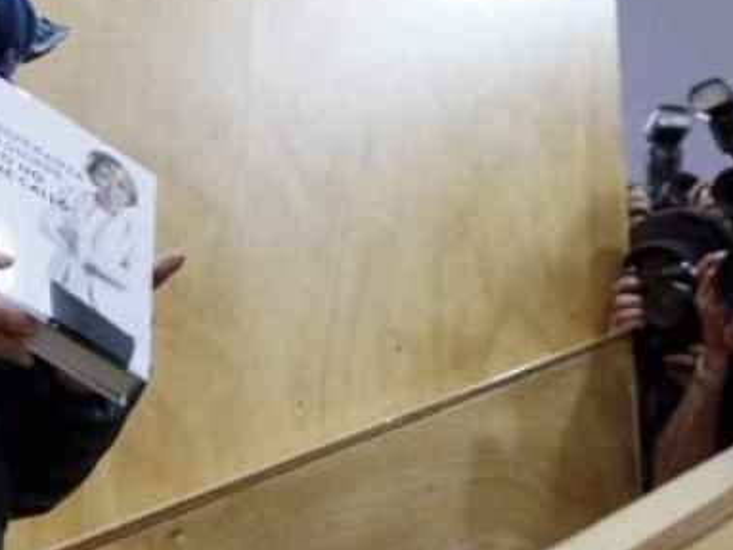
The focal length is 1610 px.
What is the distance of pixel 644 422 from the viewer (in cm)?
273

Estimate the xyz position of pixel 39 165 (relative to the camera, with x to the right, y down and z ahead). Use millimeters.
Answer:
(-164, -55, 795)

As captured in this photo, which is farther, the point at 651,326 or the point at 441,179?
the point at 651,326

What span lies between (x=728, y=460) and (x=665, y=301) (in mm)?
1729

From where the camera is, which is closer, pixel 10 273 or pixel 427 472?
pixel 10 273

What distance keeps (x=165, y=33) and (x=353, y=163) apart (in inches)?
16.1

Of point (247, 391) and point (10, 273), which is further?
point (247, 391)

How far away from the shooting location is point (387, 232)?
2.15 m

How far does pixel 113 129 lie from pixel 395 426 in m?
0.60

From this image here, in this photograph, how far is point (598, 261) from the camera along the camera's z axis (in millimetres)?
2777

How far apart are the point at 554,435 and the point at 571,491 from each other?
88mm

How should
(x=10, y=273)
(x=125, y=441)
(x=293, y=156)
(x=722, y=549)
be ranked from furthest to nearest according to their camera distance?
(x=293, y=156)
(x=125, y=441)
(x=722, y=549)
(x=10, y=273)

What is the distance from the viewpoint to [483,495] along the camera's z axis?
222 cm

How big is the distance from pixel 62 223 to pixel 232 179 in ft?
3.40

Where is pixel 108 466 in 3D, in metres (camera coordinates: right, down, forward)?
(-0.25, 0.19, 1.57)

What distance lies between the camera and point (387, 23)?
87.8 inches

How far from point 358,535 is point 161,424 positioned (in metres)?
0.36

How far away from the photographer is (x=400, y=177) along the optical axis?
221 cm

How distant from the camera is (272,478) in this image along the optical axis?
5.85 feet

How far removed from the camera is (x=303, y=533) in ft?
5.96

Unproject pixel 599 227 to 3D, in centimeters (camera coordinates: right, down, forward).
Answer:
(40, -8, 281)

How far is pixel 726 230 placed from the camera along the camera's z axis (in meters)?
2.63

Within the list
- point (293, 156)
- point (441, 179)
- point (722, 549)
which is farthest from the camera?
point (441, 179)
